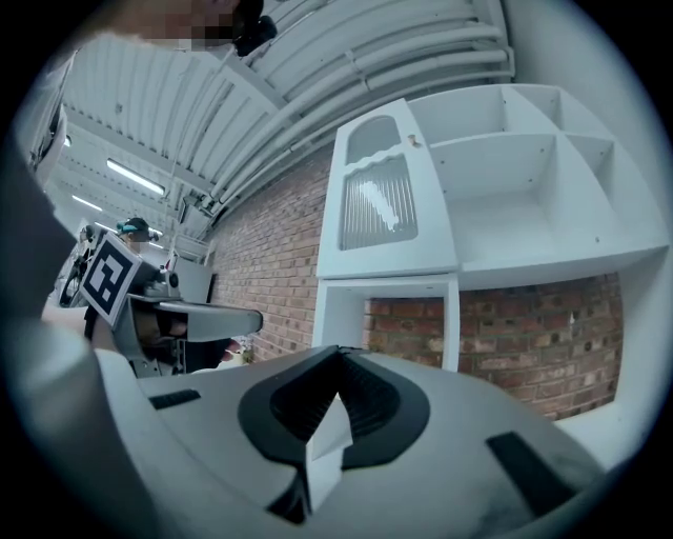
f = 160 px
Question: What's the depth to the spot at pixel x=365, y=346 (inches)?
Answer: approximately 23 inches

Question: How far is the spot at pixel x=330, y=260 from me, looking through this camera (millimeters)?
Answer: approximately 376 millimeters

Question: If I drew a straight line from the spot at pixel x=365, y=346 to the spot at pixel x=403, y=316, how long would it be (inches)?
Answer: approximately 8 inches

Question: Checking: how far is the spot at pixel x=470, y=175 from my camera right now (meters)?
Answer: approximately 0.35 meters

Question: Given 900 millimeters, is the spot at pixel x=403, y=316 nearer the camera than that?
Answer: yes

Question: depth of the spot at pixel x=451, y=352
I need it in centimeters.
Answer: approximately 20 centimeters

